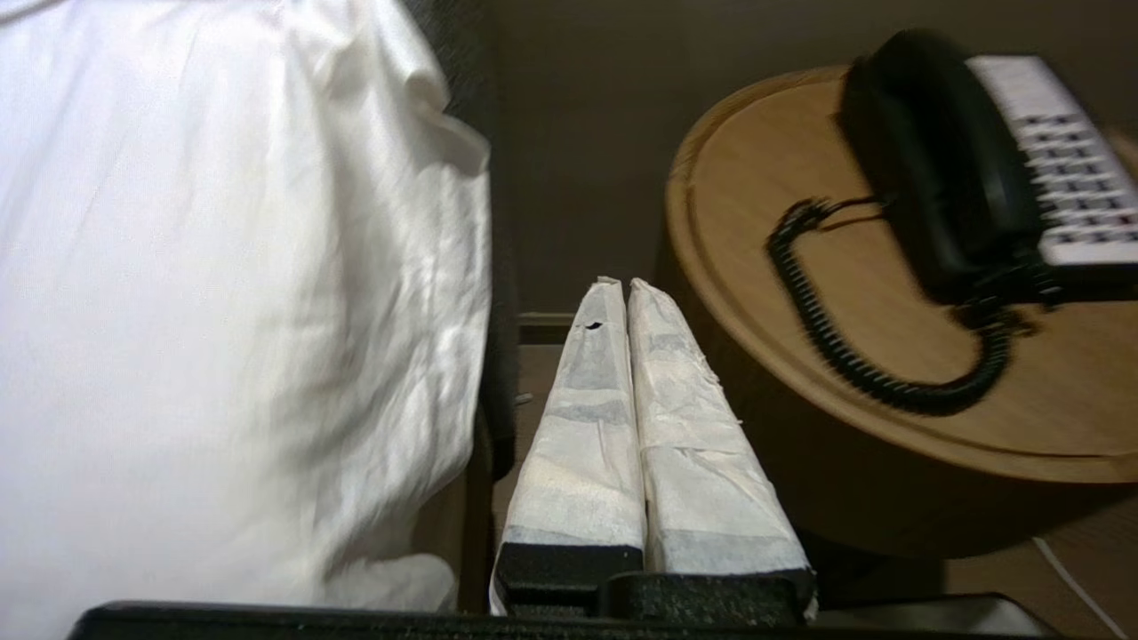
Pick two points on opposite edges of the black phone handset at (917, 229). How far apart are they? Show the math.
True size ≈ 15.5 cm
Edges: (792, 299), (1027, 168)
Size in pixels = √((1027 - 792)² + (299 - 168)²) = 269 px
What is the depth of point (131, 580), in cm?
22.3
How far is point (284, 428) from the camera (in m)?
0.250
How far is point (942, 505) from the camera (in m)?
0.343
